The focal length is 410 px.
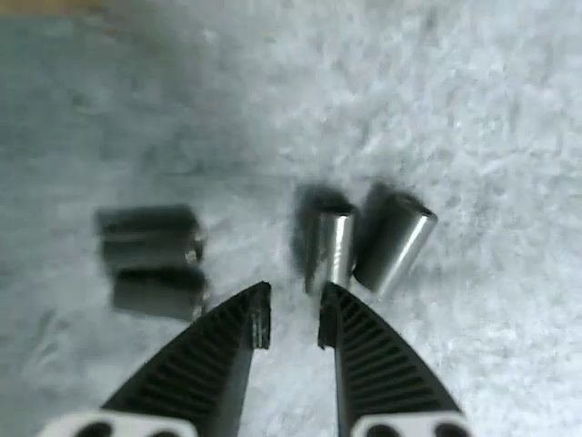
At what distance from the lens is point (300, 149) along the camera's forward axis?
5.64 inches

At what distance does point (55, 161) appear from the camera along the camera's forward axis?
0.147 m

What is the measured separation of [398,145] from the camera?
0.141 metres

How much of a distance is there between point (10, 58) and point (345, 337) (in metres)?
0.141

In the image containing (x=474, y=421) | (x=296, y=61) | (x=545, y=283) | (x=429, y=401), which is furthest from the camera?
(x=474, y=421)

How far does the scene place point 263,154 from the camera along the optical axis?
0.144 meters

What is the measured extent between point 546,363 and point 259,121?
0.148m

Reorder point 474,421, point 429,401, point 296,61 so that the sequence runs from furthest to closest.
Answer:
point 474,421 → point 296,61 → point 429,401

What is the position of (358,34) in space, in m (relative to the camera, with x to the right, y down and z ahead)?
(0.018, -0.059, 0.131)

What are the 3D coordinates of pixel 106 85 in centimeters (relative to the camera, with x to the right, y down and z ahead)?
(-6.5, -4.5, 13.9)

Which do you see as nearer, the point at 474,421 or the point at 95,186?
the point at 95,186

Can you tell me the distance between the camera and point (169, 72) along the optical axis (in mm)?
137

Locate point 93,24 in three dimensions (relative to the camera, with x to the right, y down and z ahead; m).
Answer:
(-0.067, -0.063, 0.133)

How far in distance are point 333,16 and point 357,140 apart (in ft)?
0.130

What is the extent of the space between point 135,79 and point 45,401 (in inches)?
5.75

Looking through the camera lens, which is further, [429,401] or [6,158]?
[6,158]

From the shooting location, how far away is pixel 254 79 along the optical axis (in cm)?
13.7

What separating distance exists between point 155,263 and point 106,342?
0.173 ft

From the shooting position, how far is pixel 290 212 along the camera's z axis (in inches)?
5.92

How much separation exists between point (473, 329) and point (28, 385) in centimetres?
19.0

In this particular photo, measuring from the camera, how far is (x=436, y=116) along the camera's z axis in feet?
0.453

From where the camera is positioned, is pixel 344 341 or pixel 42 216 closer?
pixel 344 341

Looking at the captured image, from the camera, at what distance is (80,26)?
0.134m
